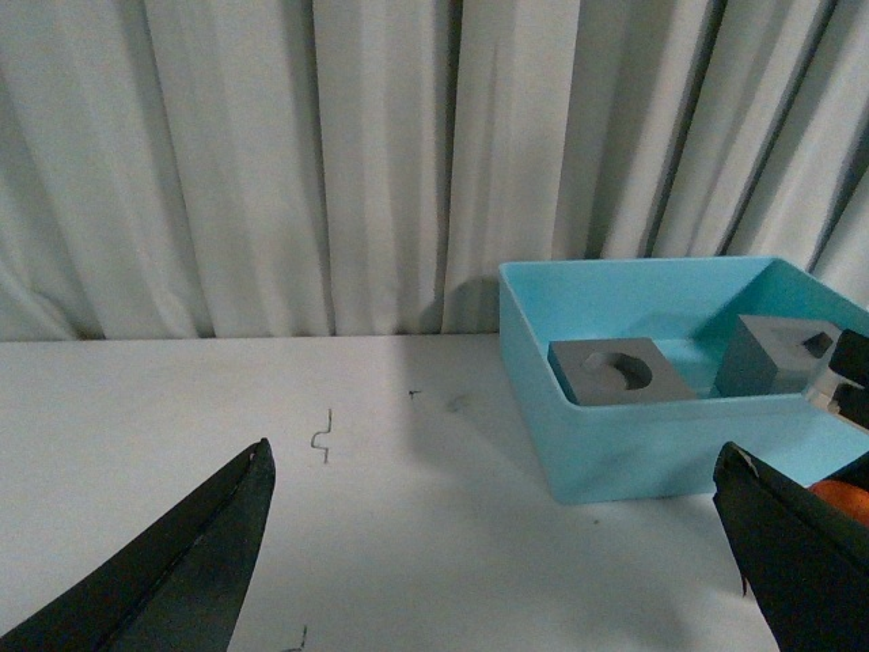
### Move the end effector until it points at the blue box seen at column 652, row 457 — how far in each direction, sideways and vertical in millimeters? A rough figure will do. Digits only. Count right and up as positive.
(147, -199)

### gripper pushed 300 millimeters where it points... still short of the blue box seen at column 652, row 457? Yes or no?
no

